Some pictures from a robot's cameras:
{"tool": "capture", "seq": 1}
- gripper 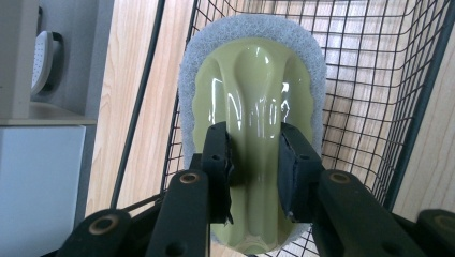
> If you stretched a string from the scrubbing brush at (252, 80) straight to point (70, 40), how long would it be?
About 1795 mm.
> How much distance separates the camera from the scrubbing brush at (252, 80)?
About 91 mm.
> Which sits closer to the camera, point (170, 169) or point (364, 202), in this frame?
Point (364, 202).
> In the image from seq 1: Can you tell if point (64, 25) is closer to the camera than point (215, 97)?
No.
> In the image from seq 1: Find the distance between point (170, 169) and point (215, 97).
About 203 mm.
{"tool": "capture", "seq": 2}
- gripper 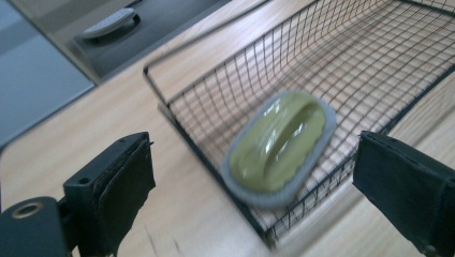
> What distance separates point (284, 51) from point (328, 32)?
About 66 mm.
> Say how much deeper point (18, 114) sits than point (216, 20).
About 753 mm.
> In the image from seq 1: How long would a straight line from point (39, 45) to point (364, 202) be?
About 1941 mm.
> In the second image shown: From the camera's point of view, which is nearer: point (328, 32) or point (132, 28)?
Point (328, 32).
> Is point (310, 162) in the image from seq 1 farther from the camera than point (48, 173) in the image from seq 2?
No.
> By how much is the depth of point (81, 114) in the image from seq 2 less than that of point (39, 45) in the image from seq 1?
1094 mm.
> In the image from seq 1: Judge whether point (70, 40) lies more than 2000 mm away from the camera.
No.
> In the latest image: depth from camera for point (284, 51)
About 327 mm.
